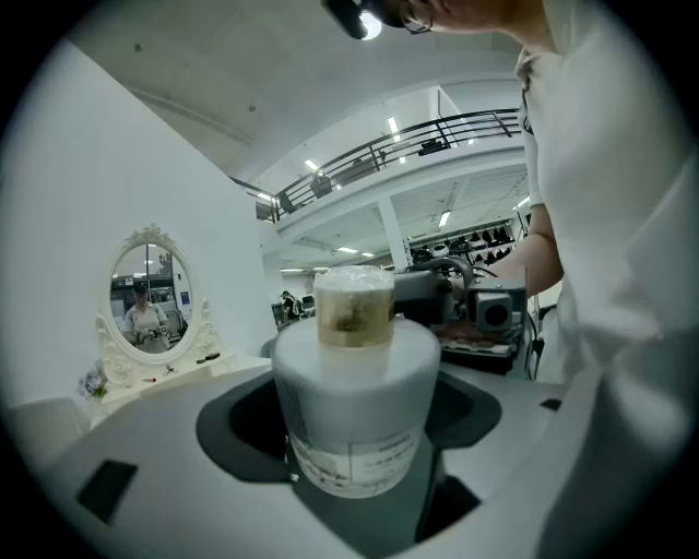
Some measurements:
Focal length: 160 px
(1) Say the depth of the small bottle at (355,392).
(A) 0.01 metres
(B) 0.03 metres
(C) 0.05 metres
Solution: (C) 0.05 metres
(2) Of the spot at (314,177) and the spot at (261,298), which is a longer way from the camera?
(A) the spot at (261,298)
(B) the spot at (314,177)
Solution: (B) the spot at (314,177)
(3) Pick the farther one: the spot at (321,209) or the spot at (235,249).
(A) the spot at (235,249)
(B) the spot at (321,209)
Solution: (B) the spot at (321,209)
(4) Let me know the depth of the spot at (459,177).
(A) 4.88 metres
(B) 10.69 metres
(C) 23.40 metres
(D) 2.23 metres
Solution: (D) 2.23 metres
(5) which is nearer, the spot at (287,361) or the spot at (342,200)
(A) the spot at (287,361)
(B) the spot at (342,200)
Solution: (A) the spot at (287,361)
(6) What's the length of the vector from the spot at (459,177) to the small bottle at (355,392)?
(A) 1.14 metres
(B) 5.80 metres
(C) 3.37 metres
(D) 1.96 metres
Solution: (C) 3.37 metres
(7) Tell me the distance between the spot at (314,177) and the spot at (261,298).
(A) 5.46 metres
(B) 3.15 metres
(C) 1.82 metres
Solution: (B) 3.15 metres
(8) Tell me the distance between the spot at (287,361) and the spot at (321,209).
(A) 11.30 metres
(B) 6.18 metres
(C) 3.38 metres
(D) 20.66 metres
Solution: (C) 3.38 metres
